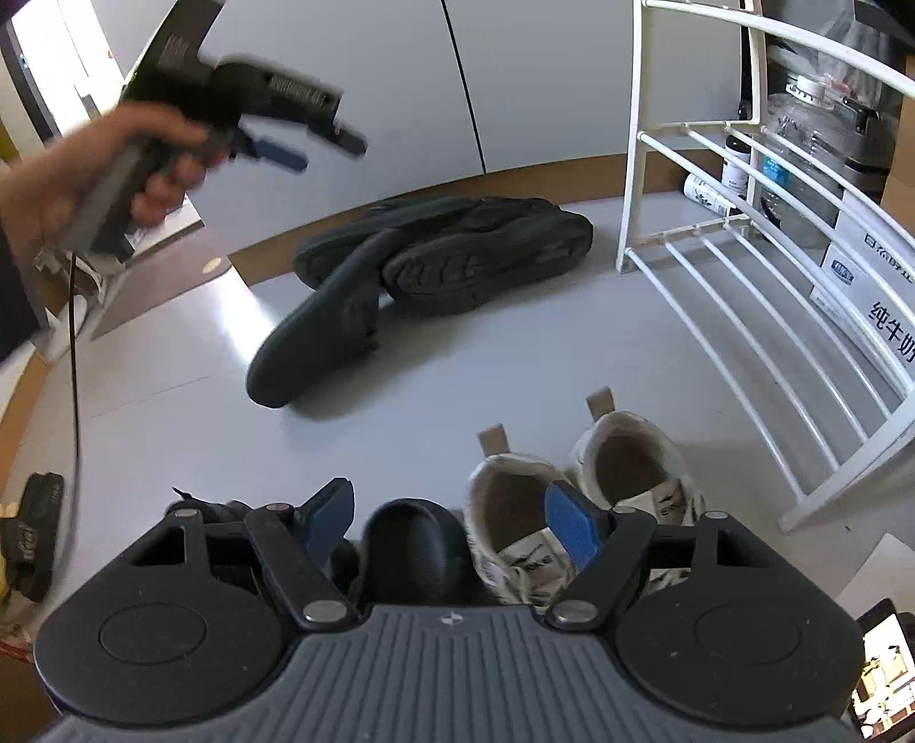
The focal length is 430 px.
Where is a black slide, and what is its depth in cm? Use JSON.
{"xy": [331, 328], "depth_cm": 48.8}
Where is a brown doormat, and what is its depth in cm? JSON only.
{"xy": [195, 259], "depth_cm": 93.4}
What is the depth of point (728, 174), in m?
0.560
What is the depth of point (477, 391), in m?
0.487
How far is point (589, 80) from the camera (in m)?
0.488
